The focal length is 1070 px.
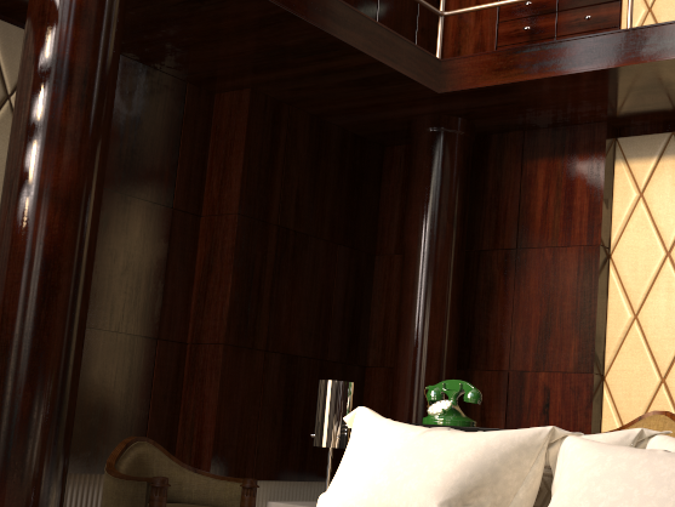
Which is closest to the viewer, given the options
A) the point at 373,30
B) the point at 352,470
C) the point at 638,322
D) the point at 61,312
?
the point at 352,470

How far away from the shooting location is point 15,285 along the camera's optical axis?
3.44 meters

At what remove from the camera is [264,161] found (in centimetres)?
522

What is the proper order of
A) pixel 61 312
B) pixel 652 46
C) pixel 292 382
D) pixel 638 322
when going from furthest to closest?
1. pixel 292 382
2. pixel 638 322
3. pixel 652 46
4. pixel 61 312

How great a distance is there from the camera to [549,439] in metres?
2.04

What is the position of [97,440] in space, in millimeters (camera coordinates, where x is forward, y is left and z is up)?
(4711, 1021, -803)

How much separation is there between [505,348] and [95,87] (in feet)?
8.21

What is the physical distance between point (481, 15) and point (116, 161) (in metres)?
2.23

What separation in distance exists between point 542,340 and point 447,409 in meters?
2.28

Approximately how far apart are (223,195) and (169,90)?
54 cm

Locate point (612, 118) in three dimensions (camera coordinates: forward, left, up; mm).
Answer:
(5054, -1314, 648)

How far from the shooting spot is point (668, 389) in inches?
187

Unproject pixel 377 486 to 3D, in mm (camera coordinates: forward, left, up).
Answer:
(2051, -77, -446)

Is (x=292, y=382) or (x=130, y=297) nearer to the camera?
(x=130, y=297)

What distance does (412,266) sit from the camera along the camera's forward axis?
205 inches

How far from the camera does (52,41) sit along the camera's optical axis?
357 cm

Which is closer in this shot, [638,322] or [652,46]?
[652,46]

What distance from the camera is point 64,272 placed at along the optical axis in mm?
3483

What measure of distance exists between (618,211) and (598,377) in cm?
81

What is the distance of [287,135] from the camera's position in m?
5.35

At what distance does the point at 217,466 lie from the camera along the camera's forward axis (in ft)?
16.1

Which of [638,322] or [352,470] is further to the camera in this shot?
[638,322]

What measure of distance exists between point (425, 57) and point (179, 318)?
1657 millimetres
